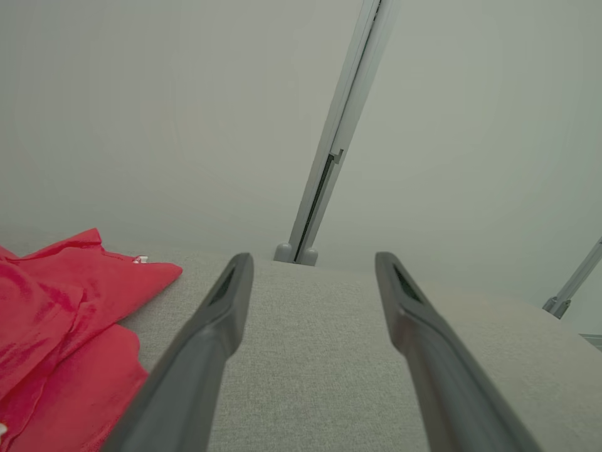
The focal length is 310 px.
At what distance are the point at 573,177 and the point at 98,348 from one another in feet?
3.699

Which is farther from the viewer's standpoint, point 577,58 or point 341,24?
point 577,58

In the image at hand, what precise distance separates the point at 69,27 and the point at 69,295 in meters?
0.523

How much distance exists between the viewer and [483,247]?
88.6cm

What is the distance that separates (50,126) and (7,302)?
0.520 m

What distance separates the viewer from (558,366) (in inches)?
15.25

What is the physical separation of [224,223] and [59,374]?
1.802 feet

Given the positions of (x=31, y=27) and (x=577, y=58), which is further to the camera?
(x=577, y=58)

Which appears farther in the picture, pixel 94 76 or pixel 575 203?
pixel 575 203

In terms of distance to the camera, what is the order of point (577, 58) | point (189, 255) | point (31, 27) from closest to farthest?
point (189, 255)
point (31, 27)
point (577, 58)

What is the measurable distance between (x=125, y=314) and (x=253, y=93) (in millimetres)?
501

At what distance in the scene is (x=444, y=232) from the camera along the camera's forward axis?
2.762 feet

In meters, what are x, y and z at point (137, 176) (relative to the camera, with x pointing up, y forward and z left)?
(0.101, 0.652, 0.332)

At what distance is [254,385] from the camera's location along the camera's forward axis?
0.794ft

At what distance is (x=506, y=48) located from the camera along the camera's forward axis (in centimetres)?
65.3

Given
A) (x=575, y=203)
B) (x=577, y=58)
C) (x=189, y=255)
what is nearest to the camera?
(x=189, y=255)

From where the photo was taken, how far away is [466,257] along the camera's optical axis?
0.894m

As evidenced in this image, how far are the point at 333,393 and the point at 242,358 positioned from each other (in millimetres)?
82

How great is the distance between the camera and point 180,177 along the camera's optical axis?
667 millimetres

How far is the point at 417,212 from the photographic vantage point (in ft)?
2.621

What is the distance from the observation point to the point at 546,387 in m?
0.337

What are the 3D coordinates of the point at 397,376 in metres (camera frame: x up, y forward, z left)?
(-0.147, 0.288, -0.094)

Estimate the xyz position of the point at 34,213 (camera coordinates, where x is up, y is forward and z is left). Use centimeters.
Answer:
(2.5, 64.9, 54.3)
